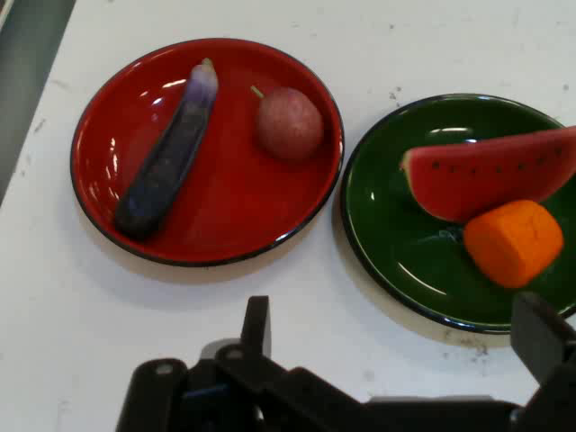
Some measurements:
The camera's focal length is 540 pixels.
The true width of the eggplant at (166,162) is 0.036 metres.
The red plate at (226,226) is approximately 0.239 metres in width.
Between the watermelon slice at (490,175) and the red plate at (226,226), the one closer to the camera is the watermelon slice.
